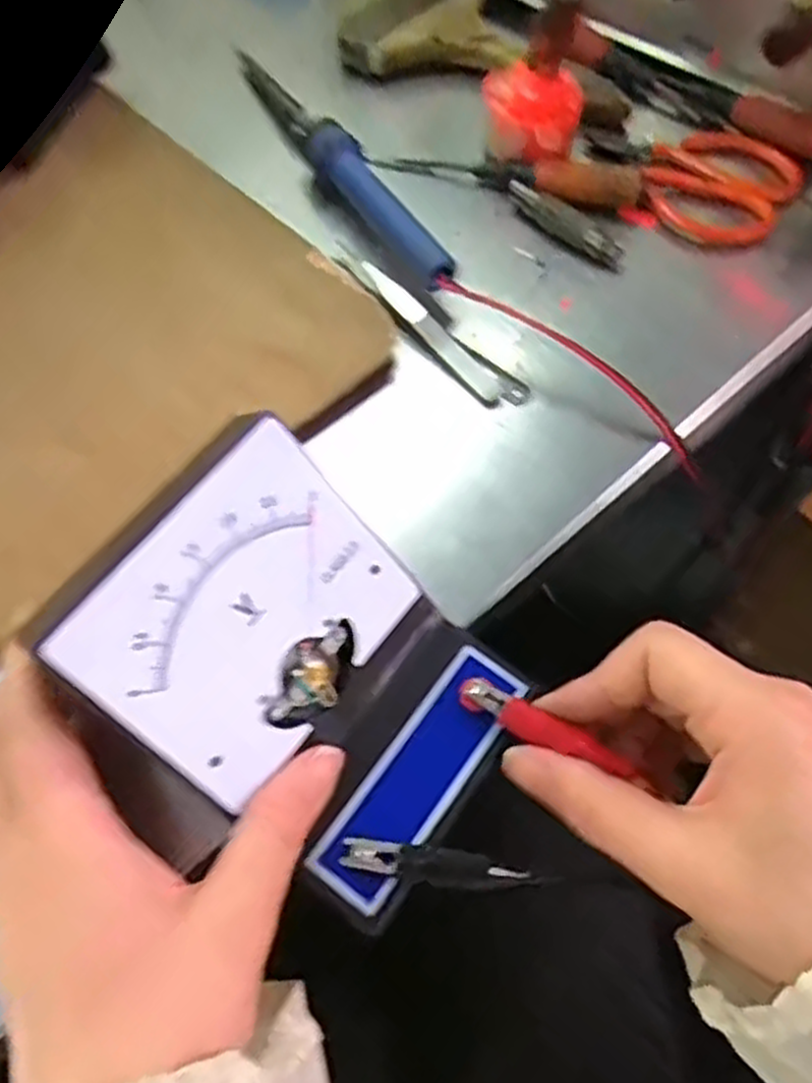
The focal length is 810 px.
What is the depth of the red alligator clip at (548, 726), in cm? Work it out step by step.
Opposite edges: (460, 689), (637, 779)
Actual size across the view ≈ 6.4 cm
Size in the image = √((637 − 460)² + (779 − 689)²) = 199 px
Depth = focal length × actual size ÷ size in the image = 810 × 6.4 ÷ 199 = 26.1 cm
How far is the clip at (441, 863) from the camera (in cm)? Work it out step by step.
Opposite edges: (342, 850), (542, 883)
Actual size across the view ≈ 6.1 cm
Size in the image = √((542 − 342)² + (883 − 850)²) = 203 px
Depth = focal length × actual size ÷ size in the image = 810 × 6.1 ÷ 203 = 24.3 cm
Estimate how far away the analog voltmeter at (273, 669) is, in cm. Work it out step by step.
Opposite edges: (76, 572), (401, 903)
Actual size across the view ≈ 14.1 cm
Size in the image = √((401 − 76)² + (903 − 572)²) = 464 px
Depth = focal length × actual size ÷ size in the image = 810 × 14.1 ÷ 464 = 24.6 cm
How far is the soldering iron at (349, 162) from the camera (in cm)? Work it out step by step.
Opposite edges: (239, 50), (436, 290)
Actual size across the view ≈ 15.9 cm
Size in the image = √((436 − 239)² + (290 − 50)²) = 310 px
Depth = focal length × actual size ÷ size in the image = 810 × 15.9 ÷ 310 = 41.5 cm
